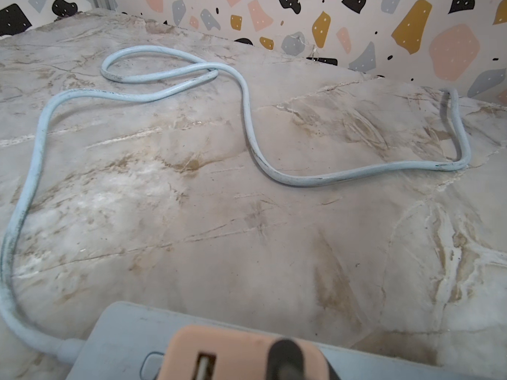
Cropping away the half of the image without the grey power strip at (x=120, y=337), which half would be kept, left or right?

Left

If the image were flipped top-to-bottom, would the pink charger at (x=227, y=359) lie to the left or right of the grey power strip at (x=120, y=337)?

Right

